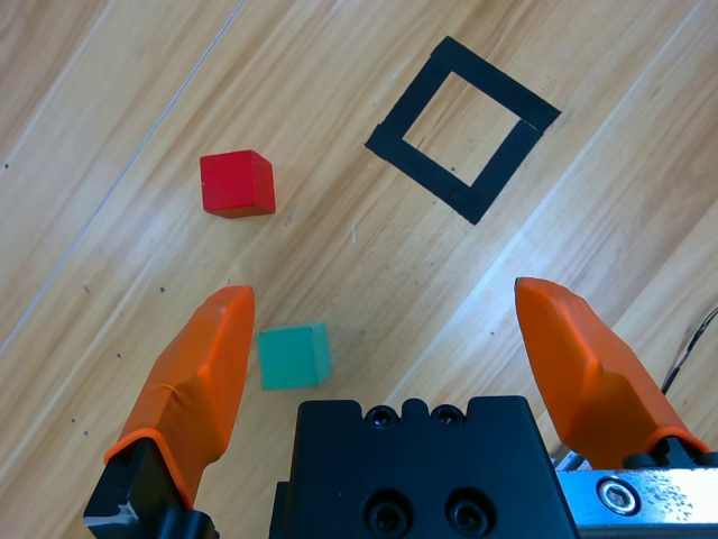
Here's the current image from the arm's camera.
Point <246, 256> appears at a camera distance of 34.8 cm.
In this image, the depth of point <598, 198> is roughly 30.9 cm.
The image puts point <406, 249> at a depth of 32.8 cm.
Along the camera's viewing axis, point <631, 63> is 30.8 cm out.
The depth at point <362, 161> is 33.6 cm.
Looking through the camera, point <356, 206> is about 33.5 cm away.
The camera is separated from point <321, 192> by 34.0 cm.
